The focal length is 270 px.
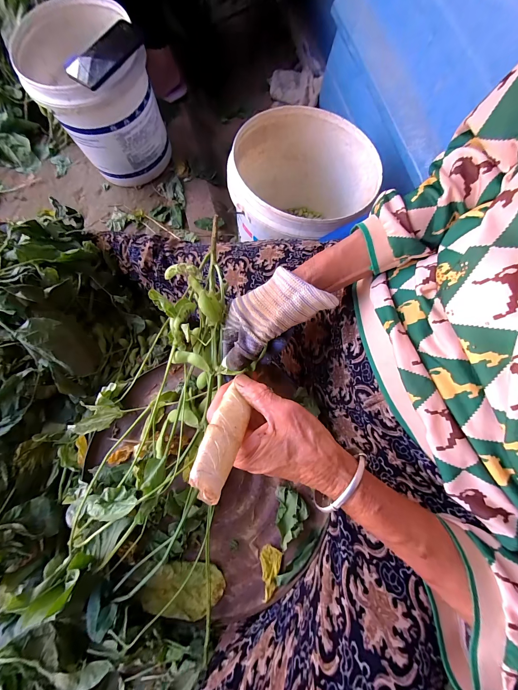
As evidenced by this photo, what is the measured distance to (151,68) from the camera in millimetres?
819

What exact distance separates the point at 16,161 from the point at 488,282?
1.21 meters

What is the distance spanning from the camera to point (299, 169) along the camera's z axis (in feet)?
2.14

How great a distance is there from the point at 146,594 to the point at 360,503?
0.784 ft

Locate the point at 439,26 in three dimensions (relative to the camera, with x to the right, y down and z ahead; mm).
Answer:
(295, -522, 442)

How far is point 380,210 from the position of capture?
24.5cm

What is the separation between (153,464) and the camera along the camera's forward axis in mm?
253

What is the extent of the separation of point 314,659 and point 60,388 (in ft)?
1.28

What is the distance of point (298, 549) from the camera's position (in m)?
0.28

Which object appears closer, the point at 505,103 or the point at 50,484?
the point at 505,103

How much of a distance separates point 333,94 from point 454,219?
785mm

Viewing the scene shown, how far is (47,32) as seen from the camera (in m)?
0.61

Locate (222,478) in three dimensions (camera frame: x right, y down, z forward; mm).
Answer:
(-24, 85, 173)

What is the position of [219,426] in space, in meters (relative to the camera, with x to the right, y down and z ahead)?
(-0.029, 0.060, 0.200)

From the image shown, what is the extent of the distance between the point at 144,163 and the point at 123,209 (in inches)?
5.36

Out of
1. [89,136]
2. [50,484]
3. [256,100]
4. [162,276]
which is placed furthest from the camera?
[256,100]

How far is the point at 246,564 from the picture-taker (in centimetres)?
28.4

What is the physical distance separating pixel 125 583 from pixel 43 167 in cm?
106.9

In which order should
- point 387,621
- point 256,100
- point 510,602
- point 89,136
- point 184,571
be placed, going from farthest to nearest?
point 256,100 → point 89,136 → point 184,571 → point 387,621 → point 510,602

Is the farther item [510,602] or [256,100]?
[256,100]

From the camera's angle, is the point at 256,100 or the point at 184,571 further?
the point at 256,100

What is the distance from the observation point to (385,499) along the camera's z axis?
206 millimetres

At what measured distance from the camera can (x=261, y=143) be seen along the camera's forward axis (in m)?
0.58
